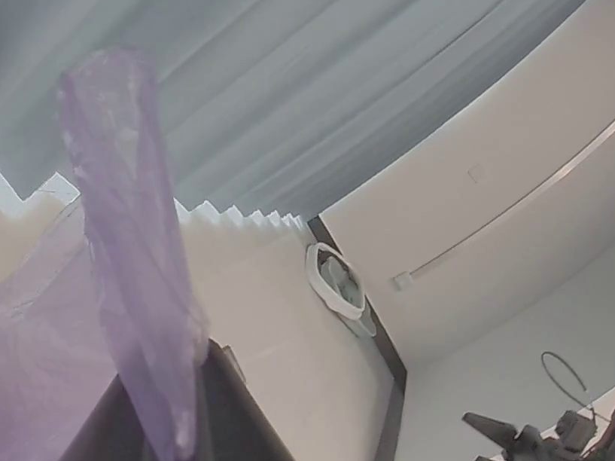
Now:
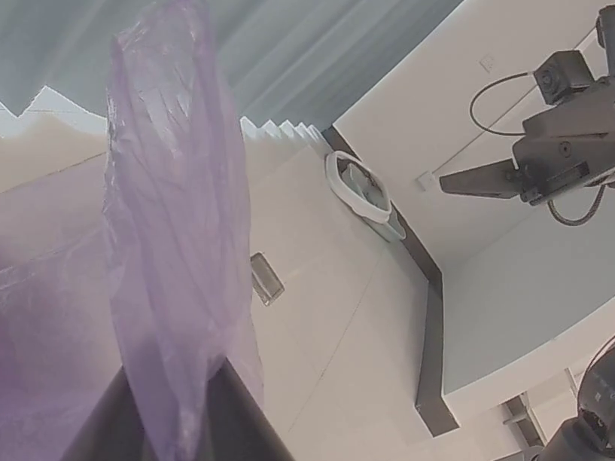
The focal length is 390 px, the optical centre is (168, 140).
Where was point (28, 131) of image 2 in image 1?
[31, 212]
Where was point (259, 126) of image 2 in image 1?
[246, 215]
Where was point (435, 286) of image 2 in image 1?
[399, 384]
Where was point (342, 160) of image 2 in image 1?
[323, 252]
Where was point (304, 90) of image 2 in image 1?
[295, 187]
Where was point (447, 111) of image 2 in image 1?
[431, 216]
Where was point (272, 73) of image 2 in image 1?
[265, 173]
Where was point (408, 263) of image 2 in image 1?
[376, 359]
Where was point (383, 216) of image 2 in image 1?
[356, 313]
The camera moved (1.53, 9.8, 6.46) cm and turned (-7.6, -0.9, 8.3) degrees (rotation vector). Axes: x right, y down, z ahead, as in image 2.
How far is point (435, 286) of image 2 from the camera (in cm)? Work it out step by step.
Same point in image 1: (399, 384)
Lens distortion: too large to triangulate
Estimated depth ≈ 161.0 cm
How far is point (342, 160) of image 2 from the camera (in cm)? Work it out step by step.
Same point in image 1: (323, 252)
Lens distortion: too large to triangulate
Estimated depth ≈ 179.9 cm
